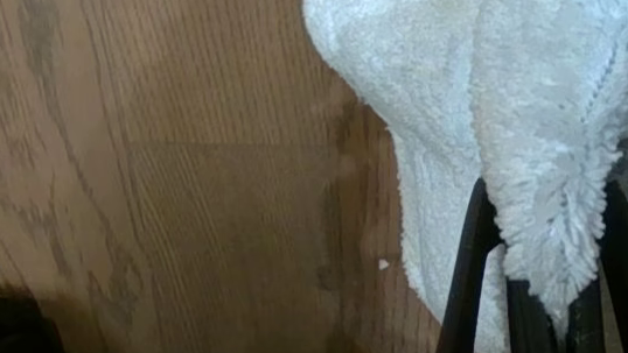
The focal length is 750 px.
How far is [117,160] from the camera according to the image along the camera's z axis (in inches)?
20.00

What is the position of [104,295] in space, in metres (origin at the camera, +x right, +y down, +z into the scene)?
(-0.137, 0.080, 0.548)

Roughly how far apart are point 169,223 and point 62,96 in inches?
3.88

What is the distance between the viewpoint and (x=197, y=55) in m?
0.471

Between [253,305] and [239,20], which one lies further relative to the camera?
[253,305]

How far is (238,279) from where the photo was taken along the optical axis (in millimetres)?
521

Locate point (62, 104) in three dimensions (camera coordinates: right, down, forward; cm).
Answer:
(-14.7, -4.4, 50.2)

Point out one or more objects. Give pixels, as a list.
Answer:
- pale blue-green microfibre cloth [622,20]

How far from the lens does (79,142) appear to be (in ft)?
1.669

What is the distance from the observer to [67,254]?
542 mm

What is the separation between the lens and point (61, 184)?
0.523 m

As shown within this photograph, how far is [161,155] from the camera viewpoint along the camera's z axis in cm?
50.0

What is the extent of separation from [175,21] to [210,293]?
0.588ft

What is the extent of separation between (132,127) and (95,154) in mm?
32

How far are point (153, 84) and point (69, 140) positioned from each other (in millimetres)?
68

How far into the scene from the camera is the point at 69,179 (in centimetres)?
52.0
